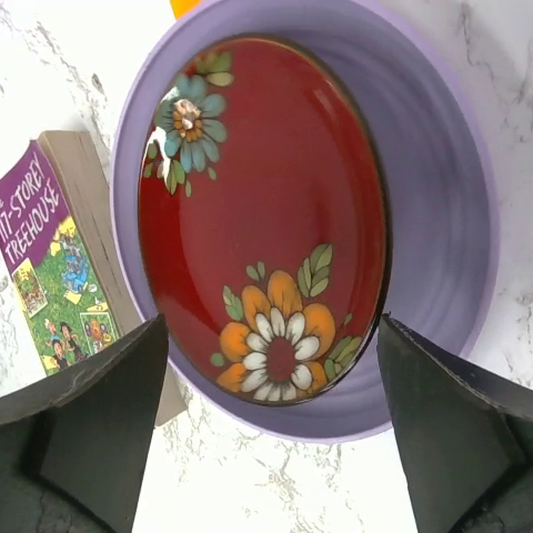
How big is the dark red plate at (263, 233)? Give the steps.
True size ≈ 15.0 cm
Edges: (248, 36), (277, 404)
Apparent size = sqrt((277 - 248)^2 + (404 - 36)^2) = 369 px
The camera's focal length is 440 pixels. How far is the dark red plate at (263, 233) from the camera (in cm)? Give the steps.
Distance from the camera = focal length * true size / apparent size = 440 * 15.0 / 369 = 17.9 cm
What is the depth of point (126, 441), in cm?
10.7
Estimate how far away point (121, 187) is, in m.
0.238
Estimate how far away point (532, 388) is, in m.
0.168
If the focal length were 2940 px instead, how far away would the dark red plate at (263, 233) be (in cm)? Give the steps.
Distance from the camera = focal length * true size / apparent size = 2940 * 15.0 / 369 = 119.5 cm
